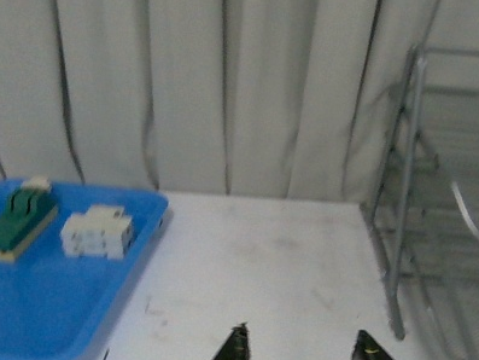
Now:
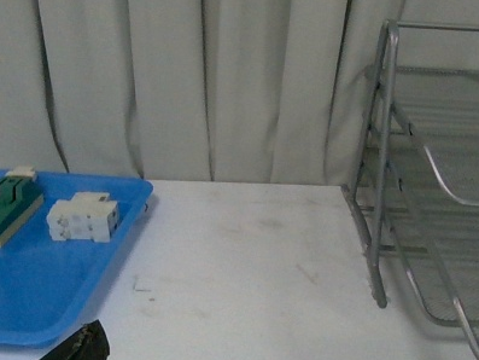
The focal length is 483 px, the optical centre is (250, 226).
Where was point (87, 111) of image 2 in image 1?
[104, 123]
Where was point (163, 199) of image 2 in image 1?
[178, 214]
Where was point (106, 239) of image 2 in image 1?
[120, 257]
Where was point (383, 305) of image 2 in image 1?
[400, 337]
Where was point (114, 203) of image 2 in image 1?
[128, 219]
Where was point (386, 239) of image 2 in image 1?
[406, 267]
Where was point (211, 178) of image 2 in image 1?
[227, 192]
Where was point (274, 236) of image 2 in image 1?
[290, 257]
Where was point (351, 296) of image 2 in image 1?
[368, 326]
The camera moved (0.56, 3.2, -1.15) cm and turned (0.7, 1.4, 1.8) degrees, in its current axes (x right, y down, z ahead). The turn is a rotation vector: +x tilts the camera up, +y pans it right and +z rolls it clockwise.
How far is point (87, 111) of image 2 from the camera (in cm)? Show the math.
Match in image 1: (104, 123)
Lens distortion: small
Corrected for the turn = (104, 123) rotated by (-0.7, -1.4, -1.8) degrees = (88, 133)
Shift in y = 133 − 111 = 22 px
Pixels from centre = 133 − 226 = -93 px
Depth = (focal length × move down − pixels from centre × move ahead) / shift = (483 × 3.2 − (-93) × (-1.15)) / 22 = (1545.6 − 106.95) / 22 = 1438.65 / 22 = 65.4 cm
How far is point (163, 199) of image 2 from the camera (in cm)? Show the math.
Match in image 1: (178, 214)
Lens distortion: small
Corrected for the turn = (178, 214) rotated by (-0.7, -1.4, -1.8) degrees = (166, 222)
Shift in y = 222 − 199 = 23 px
Pixels from centre = 222 − 226 = -4 px
Depth = (focal length × move down − pixels from centre × move ahead) / shift = (483 × 3.2 − (-4) × (-1.15)) / 23 = (1545.6 − 4.6) / 23 = 1541 / 23 = 67.0 cm
